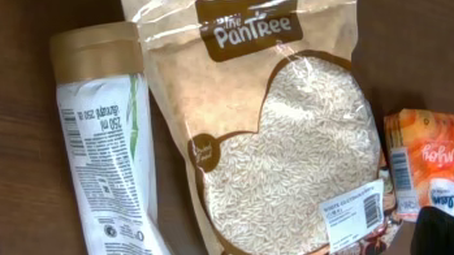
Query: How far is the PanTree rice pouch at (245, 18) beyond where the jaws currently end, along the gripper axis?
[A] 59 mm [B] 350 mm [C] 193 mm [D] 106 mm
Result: C
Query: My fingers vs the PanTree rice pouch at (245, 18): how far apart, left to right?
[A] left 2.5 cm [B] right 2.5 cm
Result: B
